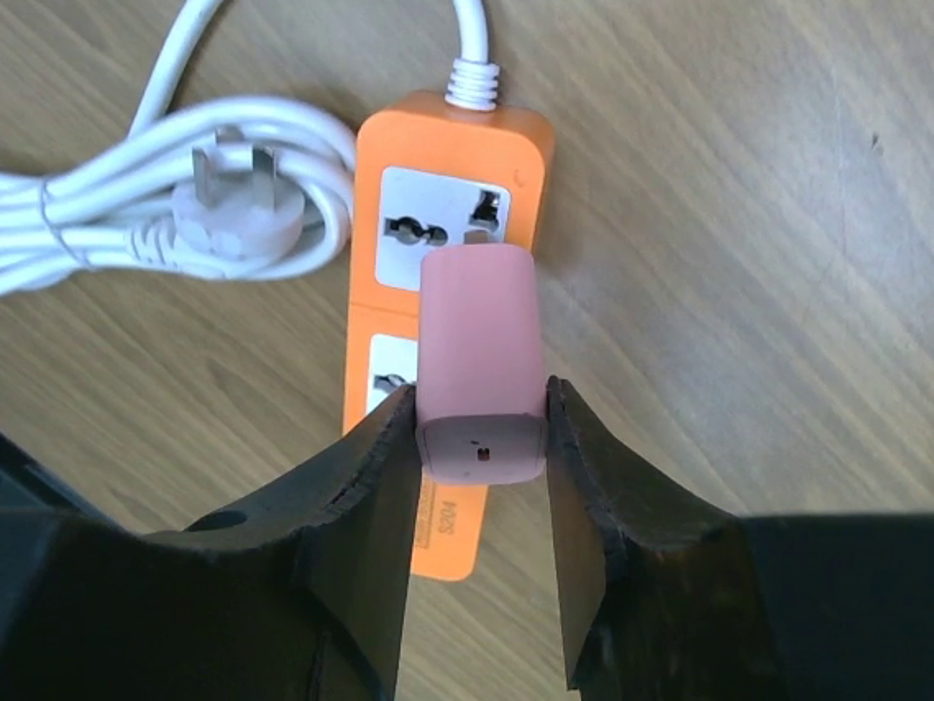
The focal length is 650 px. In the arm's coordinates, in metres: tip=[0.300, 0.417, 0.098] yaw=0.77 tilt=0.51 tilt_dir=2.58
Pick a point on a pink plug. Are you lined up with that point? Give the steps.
Pink plug: pixel (481, 368)
Spot straight below the gripper: (486, 396)
Error right in the picture ≈ 0.001 m
Error up in the picture ≈ 0.012 m
Picture right, in the arm's axes = (cos(yaw), sin(yaw)) = (cos(0.77), sin(0.77)) = (0.718, 0.696)
Picture up, in the arm's axes = (-sin(yaw), cos(yaw)) = (-0.696, 0.718)
Move = error right · picture right + error up · picture up = 0.001 · (0.718, 0.696) + 0.012 · (-0.696, 0.718) = (-0.008, 0.009) m
Target = tip + move = (0.300, 0.417) + (-0.008, 0.009) = (0.292, 0.426) m
Distance to move = √((-0.008)² + 0.009²) = 0.012 m
Lined up (within 0.02 m)? 0.012 < 0.02, so yes
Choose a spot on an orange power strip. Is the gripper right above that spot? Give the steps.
Orange power strip: pixel (445, 171)
Spot straight below the gripper: (486, 396)
Error right in the picture ≈ -0.015 m
Error up in the picture ≈ 0.046 m
Picture right, in the arm's axes = (cos(yaw), sin(yaw)) = (cos(0.77), sin(0.77)) = (0.718, 0.696)
Picture up, in the arm's axes = (-sin(yaw), cos(yaw)) = (-0.696, 0.718)
Move = error right · picture right + error up · picture up = -0.015 · (0.718, 0.696) + 0.046 · (-0.696, 0.718) = (-0.043, 0.023) m
Target = tip + move = (0.300, 0.417) + (-0.043, 0.023) = (0.257, 0.440) m
Distance to move = √((-0.043)² + 0.023²) = 0.049 m
Lined up (within 0.02 m)? 0.049 ≥ 0.02, so no
